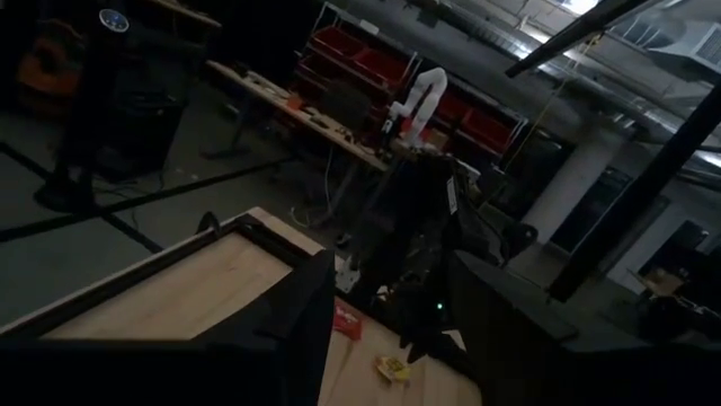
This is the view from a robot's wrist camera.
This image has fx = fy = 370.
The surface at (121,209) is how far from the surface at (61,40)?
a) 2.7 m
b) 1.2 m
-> b
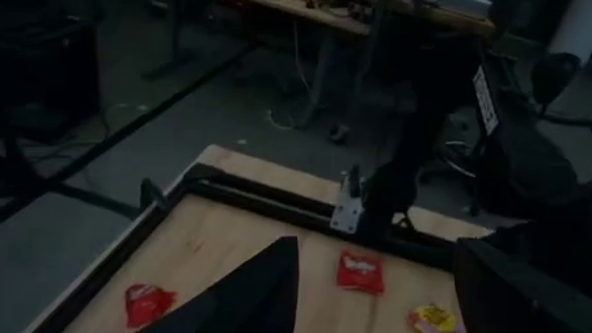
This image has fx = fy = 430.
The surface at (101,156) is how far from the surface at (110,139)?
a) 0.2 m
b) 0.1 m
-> a
